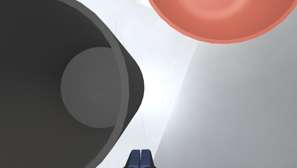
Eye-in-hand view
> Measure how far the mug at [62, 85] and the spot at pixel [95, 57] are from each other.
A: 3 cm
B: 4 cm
B
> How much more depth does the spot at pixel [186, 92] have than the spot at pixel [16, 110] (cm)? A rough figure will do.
5 cm
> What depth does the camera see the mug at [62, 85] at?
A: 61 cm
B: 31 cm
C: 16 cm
C
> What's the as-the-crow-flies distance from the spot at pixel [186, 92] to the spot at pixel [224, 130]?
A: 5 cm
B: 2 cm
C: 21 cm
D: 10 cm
A
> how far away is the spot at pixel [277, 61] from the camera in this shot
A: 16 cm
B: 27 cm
A
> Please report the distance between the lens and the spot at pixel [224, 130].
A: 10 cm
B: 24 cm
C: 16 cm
C
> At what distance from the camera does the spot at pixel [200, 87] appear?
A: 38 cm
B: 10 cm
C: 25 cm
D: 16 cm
D
